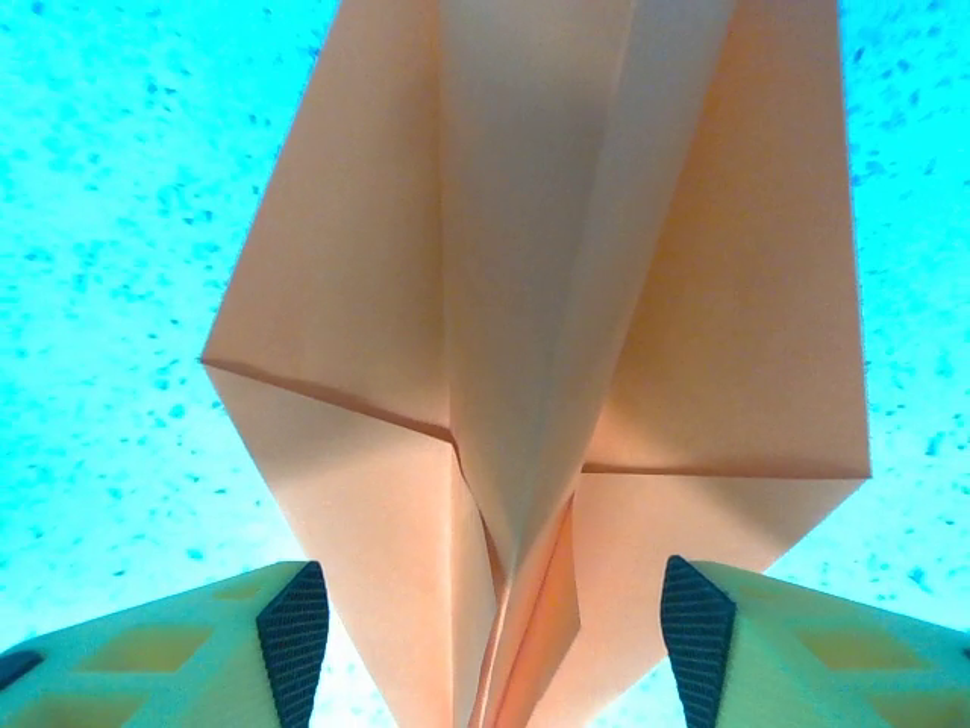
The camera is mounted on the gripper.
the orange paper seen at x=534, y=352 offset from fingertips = Right by 0.006 meters; up by 0.030 meters; forward by 0.024 meters
